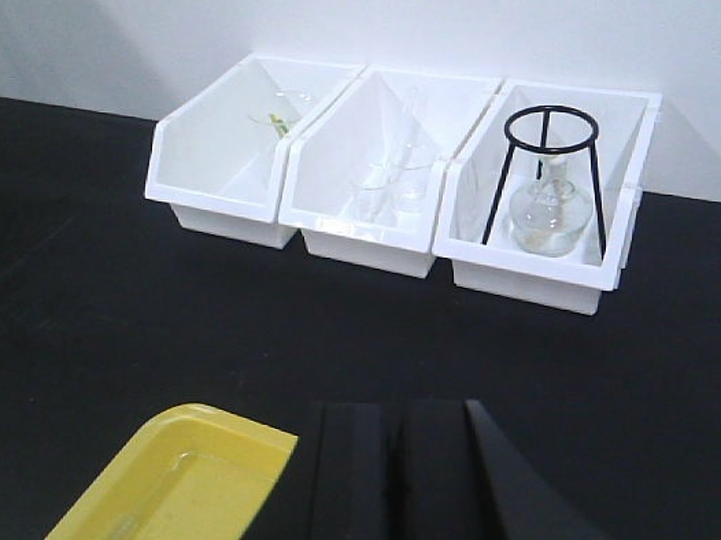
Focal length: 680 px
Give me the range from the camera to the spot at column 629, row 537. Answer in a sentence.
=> The camera is 435 mm from the spot at column 629, row 537.
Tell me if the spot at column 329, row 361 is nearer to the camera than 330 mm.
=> no
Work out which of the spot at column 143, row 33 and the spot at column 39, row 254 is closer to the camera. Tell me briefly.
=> Going with the spot at column 39, row 254.
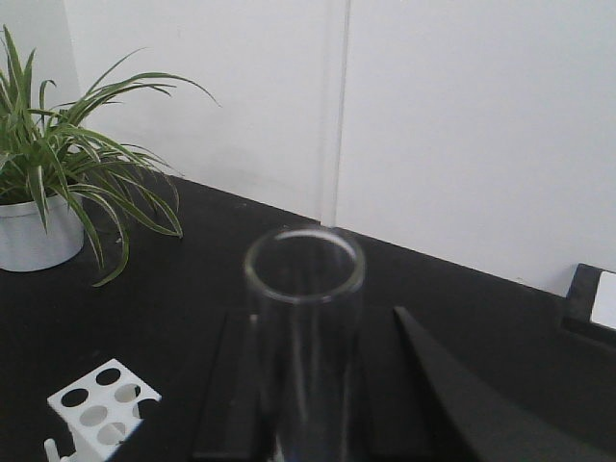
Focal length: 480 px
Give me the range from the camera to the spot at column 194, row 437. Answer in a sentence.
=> The camera is 72 mm from the spot at column 194, row 437.
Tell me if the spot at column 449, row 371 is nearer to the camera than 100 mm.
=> yes
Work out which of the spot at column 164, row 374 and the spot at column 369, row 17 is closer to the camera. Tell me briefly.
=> Going with the spot at column 164, row 374.
